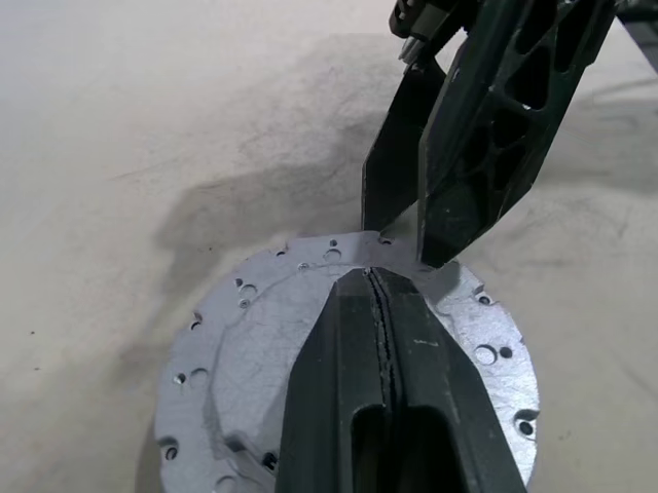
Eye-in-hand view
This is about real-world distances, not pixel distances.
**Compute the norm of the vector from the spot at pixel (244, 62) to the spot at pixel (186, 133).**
8.9 cm.

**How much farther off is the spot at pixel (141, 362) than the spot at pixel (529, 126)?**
5.2 cm.

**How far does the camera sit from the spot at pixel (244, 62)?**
29.0 cm.

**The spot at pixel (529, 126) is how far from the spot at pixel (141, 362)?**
13.8 cm.

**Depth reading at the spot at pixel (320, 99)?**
24.4 cm.

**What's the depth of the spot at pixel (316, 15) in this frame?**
33.3 cm.

